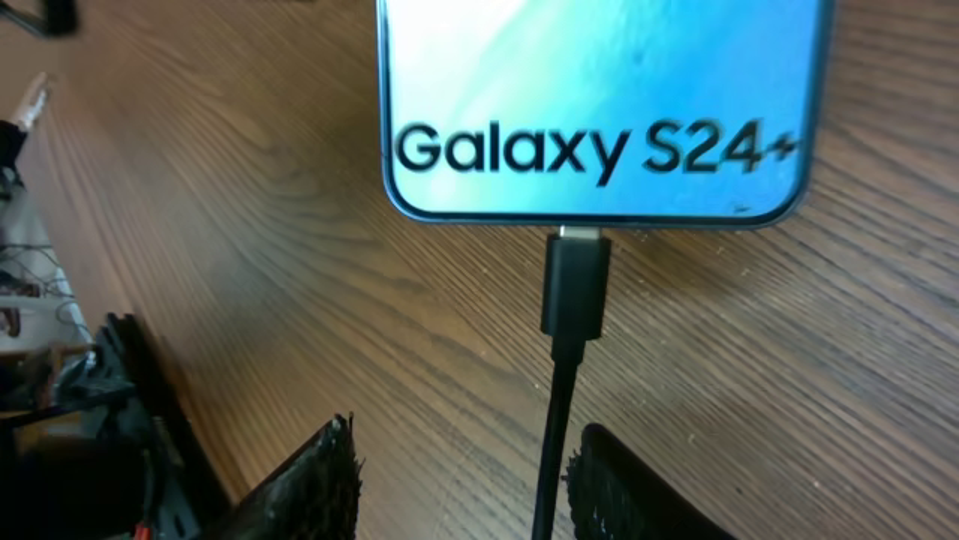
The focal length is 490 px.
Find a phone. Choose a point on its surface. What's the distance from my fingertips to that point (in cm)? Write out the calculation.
Where the fingertips would meet: pixel (474, 446), depth ≈ 9.5 cm
Phone: pixel (610, 113), depth ≈ 8.2 cm
Forward = object depth - fingertip depth = 8.2 - 9.5 = -1.3 cm
Right of the fingertips ≈ 2.3 cm
Down from the fingertips ≈ -6.1 cm
Distance = √(forward² + right² + down²) = √((-1.3)² + 2.3² + (-6.1)²) = 6.6 cm
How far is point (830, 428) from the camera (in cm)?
17.4
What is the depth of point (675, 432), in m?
0.199
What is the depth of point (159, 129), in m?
0.457
